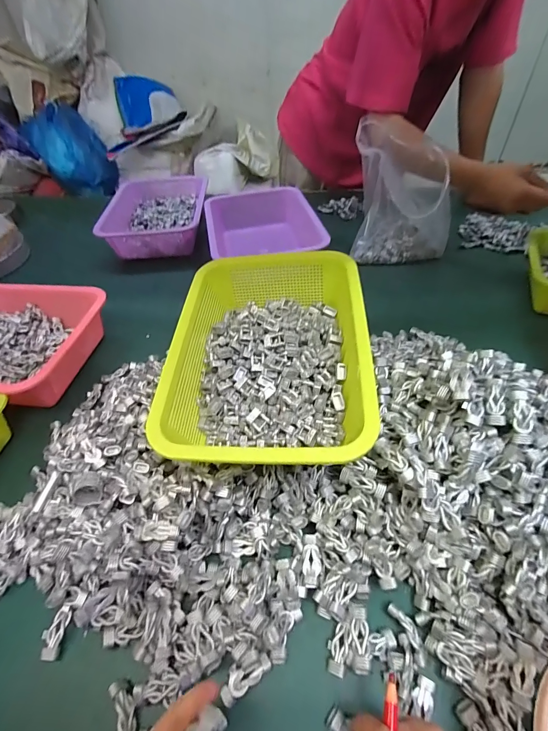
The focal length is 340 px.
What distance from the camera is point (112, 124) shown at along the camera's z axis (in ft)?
4.798

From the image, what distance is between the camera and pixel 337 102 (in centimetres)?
86.8

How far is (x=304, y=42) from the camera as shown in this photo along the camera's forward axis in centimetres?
135.9

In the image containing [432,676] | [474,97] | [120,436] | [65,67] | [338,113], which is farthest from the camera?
[65,67]

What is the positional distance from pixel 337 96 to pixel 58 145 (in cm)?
108.9

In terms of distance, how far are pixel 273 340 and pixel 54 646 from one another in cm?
34.7

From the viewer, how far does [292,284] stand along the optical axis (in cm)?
44.0

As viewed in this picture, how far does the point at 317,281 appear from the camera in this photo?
43.0 cm

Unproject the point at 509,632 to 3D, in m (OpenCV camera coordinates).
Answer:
(0.200, 0.226, 0.287)

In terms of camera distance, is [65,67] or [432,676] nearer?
[432,676]

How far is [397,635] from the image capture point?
286 mm

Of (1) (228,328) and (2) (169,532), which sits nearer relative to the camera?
(2) (169,532)

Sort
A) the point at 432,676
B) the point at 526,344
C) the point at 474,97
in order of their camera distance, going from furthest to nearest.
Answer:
1. the point at 474,97
2. the point at 526,344
3. the point at 432,676

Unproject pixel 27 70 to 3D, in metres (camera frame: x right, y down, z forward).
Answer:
(-0.984, -1.180, 1.348)

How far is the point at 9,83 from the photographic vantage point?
1.343 meters

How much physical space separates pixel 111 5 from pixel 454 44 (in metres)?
1.423

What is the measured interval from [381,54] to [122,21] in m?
1.388

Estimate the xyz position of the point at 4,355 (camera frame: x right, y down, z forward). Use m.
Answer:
(-0.423, -0.015, 0.529)

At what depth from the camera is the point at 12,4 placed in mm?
1353

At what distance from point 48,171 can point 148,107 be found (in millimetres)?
494

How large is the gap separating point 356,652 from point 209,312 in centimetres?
35.9

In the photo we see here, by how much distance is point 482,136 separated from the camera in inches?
31.05

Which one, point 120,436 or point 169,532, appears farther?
point 120,436
